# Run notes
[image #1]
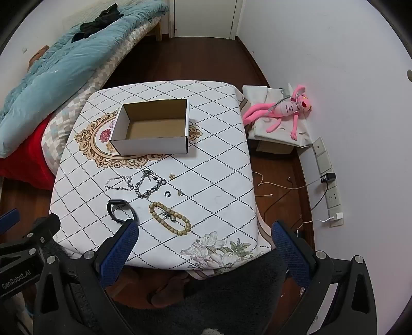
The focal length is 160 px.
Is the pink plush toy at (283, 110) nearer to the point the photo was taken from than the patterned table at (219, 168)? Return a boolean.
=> False
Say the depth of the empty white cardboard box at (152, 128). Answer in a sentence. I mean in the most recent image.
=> The depth of the empty white cardboard box at (152, 128) is 404 mm.
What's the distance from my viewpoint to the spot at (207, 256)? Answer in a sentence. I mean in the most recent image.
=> The spot at (207, 256) has a depth from the camera of 297 mm.
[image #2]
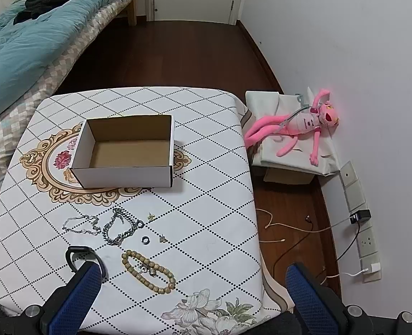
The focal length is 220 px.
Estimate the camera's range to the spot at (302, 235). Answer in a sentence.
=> The estimated depth of the spot at (302, 235) from the camera is 854 mm.
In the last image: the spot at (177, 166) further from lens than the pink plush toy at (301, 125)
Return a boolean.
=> False
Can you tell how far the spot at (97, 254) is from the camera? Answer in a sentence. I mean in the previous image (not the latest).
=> The range from the camera to the spot at (97, 254) is 63 mm.
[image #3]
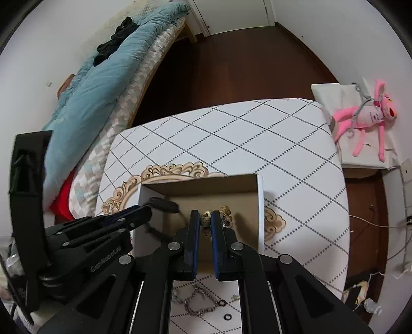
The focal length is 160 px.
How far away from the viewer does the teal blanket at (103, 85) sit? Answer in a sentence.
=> From the viewpoint of this photo, the teal blanket at (103, 85) is 418 mm away.
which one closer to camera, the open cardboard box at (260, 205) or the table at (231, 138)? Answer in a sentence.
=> Out of the open cardboard box at (260, 205) and the table at (231, 138), closest to the camera is the open cardboard box.
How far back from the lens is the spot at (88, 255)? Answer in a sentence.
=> From the lens, the spot at (88, 255) is about 71 mm away.
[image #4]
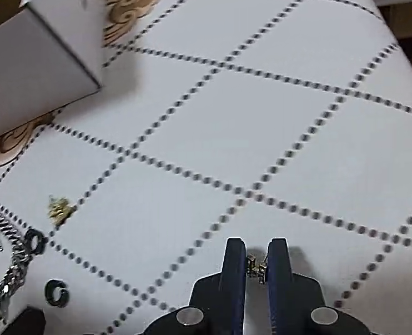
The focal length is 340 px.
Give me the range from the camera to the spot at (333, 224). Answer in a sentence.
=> The camera is separated from the spot at (333, 224) by 127 mm.
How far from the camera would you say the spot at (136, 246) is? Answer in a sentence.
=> The depth of the spot at (136, 246) is 147 mm.
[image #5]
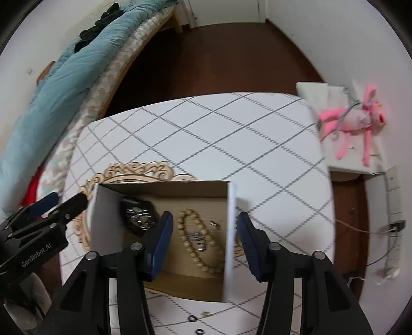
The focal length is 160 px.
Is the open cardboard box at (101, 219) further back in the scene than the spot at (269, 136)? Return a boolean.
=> False
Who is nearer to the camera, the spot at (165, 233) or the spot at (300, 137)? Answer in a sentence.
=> Checking the spot at (165, 233) against the spot at (300, 137), the one with less depth is the spot at (165, 233).
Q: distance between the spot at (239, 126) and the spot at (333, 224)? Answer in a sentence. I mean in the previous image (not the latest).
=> The spot at (239, 126) and the spot at (333, 224) are 60 mm apart.
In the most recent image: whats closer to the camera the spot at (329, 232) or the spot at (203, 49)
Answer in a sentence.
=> Between the spot at (329, 232) and the spot at (203, 49), the lens is nearest to the spot at (329, 232).
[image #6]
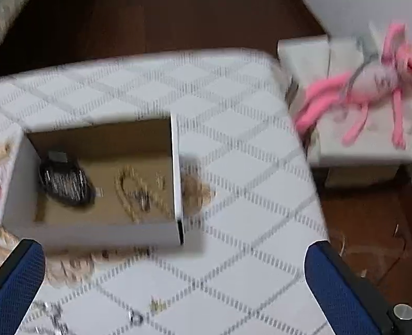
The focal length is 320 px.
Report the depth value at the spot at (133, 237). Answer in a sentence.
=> Relative to the camera, the spot at (133, 237) sits at a depth of 295 mm.
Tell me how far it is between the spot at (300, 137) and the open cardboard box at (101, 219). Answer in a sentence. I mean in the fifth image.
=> A string stretched from the spot at (300, 137) to the open cardboard box at (101, 219) would measure 326 mm.
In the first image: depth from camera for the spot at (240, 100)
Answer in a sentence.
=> The spot at (240, 100) is at a depth of 553 mm.
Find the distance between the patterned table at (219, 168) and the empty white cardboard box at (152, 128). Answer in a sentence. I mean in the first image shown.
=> The vector from the patterned table at (219, 168) to the empty white cardboard box at (152, 128) has a length of 210 mm.
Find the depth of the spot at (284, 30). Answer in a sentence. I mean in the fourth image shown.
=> Looking through the camera, the spot at (284, 30) is about 163 mm away.
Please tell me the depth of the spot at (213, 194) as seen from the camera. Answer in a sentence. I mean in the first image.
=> From where the picture was taken, the spot at (213, 194) is about 350 mm away.
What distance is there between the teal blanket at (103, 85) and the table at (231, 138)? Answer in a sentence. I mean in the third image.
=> Measured point to point, the teal blanket at (103, 85) and the table at (231, 138) are 507 mm apart.
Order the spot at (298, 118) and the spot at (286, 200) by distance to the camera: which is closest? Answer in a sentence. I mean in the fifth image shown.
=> Depth-wise, of the spot at (298, 118) and the spot at (286, 200), the nearer is the spot at (286, 200).
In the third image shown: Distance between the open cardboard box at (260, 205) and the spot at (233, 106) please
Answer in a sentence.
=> Going straight from the open cardboard box at (260, 205) to the spot at (233, 106) covers 236 mm.
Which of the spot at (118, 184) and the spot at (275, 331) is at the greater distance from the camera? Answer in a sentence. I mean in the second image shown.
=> Between the spot at (118, 184) and the spot at (275, 331), the object deeper in the scene is the spot at (118, 184).
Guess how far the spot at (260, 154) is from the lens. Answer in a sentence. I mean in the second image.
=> The estimated depth of the spot at (260, 154) from the camera is 805 mm.
